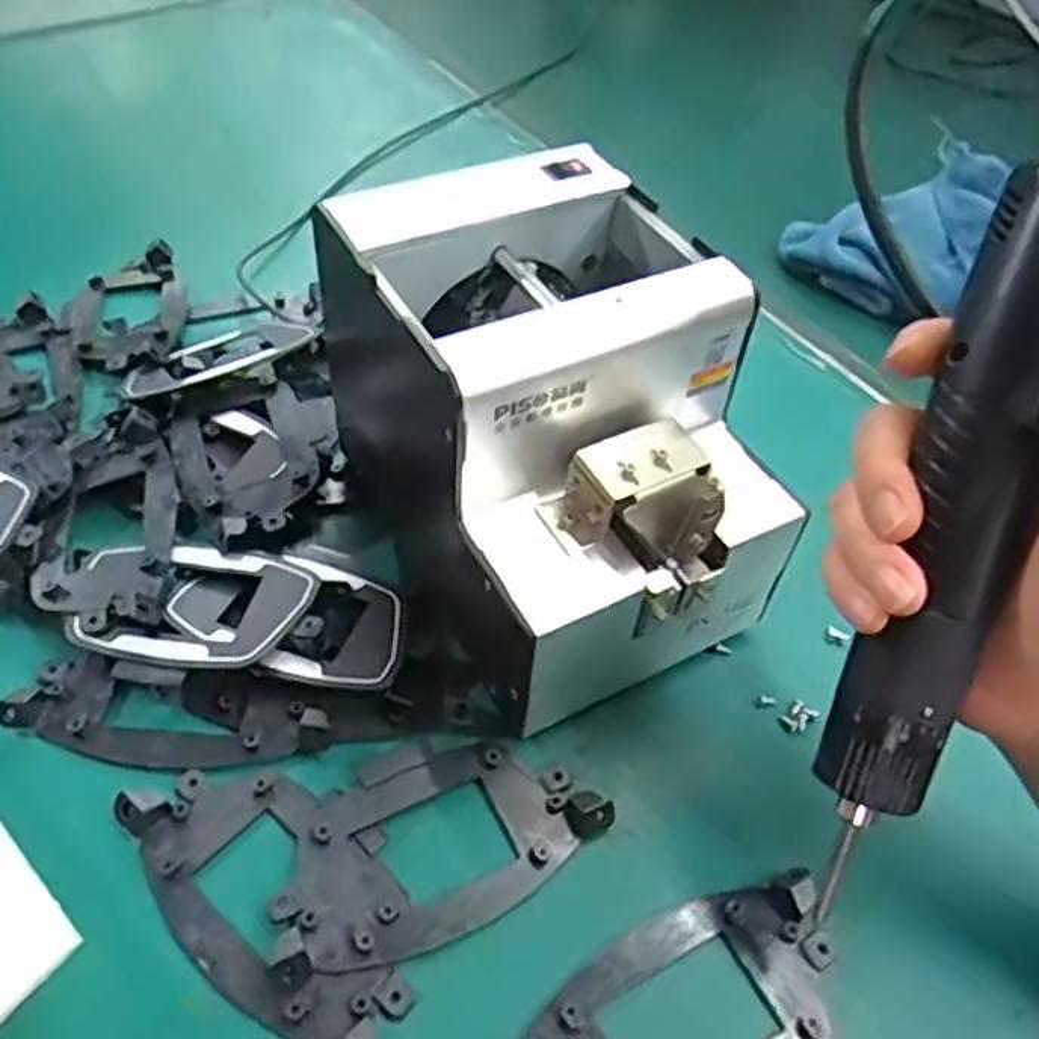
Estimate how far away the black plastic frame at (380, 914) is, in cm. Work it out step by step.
Endpoints: (278, 956), (570, 778)
Actual size ≈ 12.5 cm
Apparent size = √((570 - 278)² + (956 - 778)²) = 342 px
Focal length ≈ 890 px
Distance = focal length · actual size / apparent size = 890 · 12.5 / 342 = 32.5 cm
